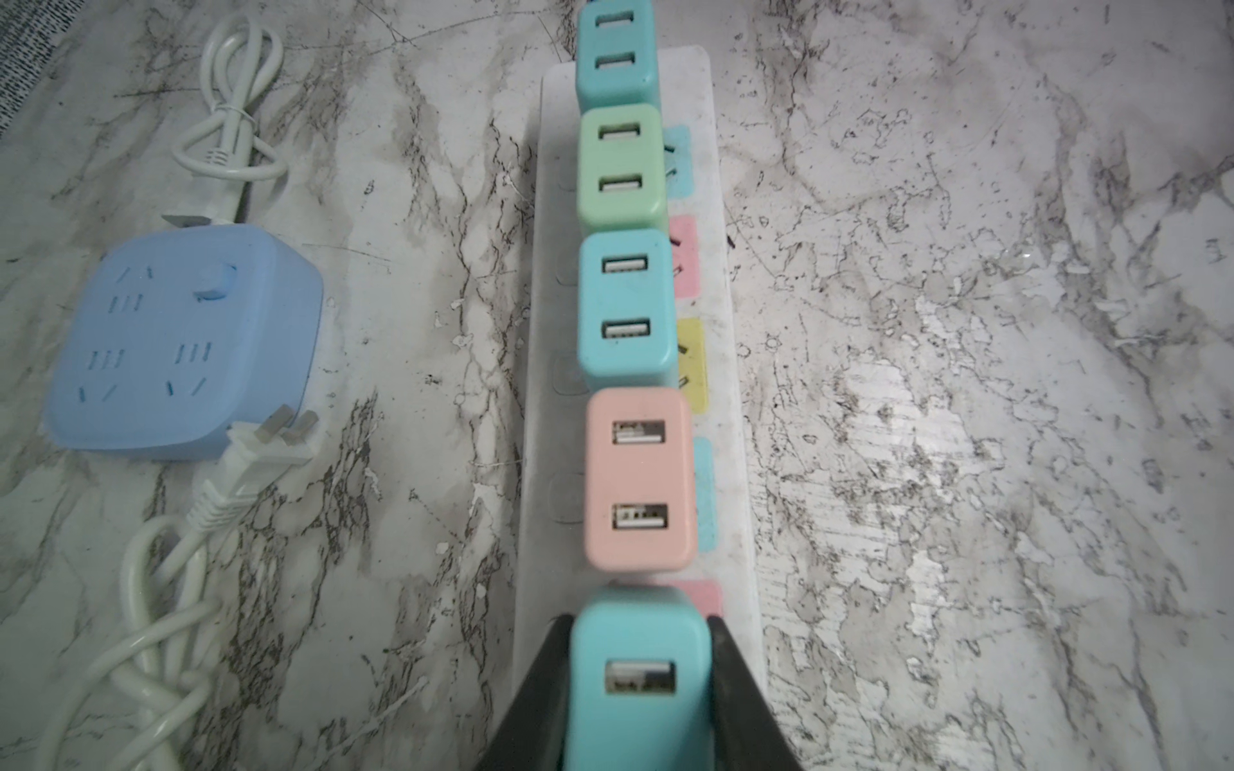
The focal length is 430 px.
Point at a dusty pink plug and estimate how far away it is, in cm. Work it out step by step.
Pixel: (639, 479)
Opposite edges: (585, 480), (695, 478)
Size in the image = √((695 - 585)² + (480 - 478)²) = 110 px
True size ≈ 2.4 cm
Distance from the camera = focal length · true size / size in the image = 430 · 2.4 / 110 = 9.4 cm
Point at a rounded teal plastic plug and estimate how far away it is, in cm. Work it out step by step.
Pixel: (639, 673)
Opposite edges: (570, 678), (710, 678)
Size in the image = 710 - 570 = 140 px
True size ≈ 2.4 cm
Distance from the camera = focal length · true size / size in the image = 430 · 2.4 / 140 = 7.4 cm
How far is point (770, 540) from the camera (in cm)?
15.9
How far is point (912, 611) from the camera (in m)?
0.148
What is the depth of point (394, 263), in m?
0.208
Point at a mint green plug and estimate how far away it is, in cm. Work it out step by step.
Pixel: (619, 164)
Opposite edges: (578, 169), (665, 167)
Size in the image = √((665 - 578)² + (169 - 167)²) = 87 px
True size ≈ 2.5 cm
Distance from the camera = focal length · true size / size in the image = 430 · 2.5 / 87 = 12.4 cm
